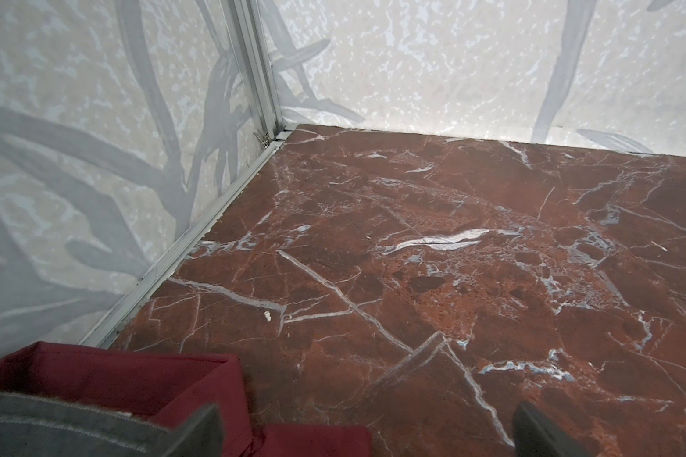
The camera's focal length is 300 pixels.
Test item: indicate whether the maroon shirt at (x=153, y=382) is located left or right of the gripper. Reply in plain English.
Should be left.

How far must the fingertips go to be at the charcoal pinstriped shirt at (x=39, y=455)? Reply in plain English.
The charcoal pinstriped shirt at (x=39, y=455) is 0.109 m away.

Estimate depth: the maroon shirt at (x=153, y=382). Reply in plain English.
Roughly 0.159 m from the viewpoint.

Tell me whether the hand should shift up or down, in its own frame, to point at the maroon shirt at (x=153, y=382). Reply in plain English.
In the tool frame, the vertical direction toward the maroon shirt at (x=153, y=382) is down.

